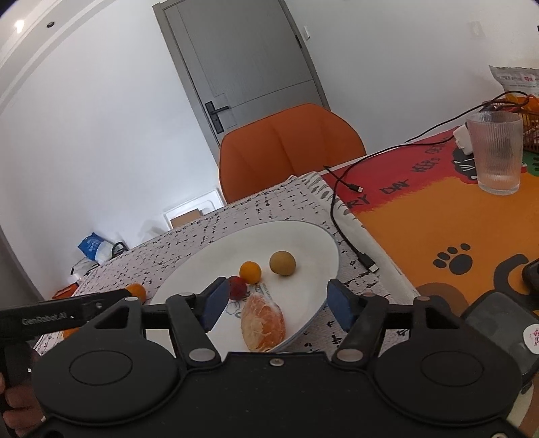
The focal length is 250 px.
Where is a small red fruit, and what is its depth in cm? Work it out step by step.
Location: (238, 288)
Edges: (237, 276), (238, 300)
Size in pixels = √((238 - 237)² + (300 - 276)²) = 24 px
Actual size ≈ 2.5 cm
Distance from the camera = focal length × actual size / size in pixels = 250 × 2.5 / 24 = 26.0 cm
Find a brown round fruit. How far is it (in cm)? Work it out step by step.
Location: (281, 262)
Edges: (269, 263), (295, 263)
Size in pixels = 295 - 269 = 26 px
Actual size ≈ 2.7 cm
Distance from the camera = focal length × actual size / size in pixels = 250 × 2.7 / 26 = 26.0 cm
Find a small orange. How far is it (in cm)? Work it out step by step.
Location: (249, 271)
Edges: (242, 265), (259, 280)
Size in pixels = √((259 - 242)² + (280 - 265)²) = 23 px
Actual size ≈ 2.4 cm
Distance from the camera = focal length × actual size / size in pixels = 250 × 2.4 / 23 = 26.1 cm
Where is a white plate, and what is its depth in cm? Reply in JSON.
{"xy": [300, 294], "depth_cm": 22.1}
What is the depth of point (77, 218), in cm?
166.0
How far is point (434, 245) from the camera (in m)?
0.220
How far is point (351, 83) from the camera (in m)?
1.148
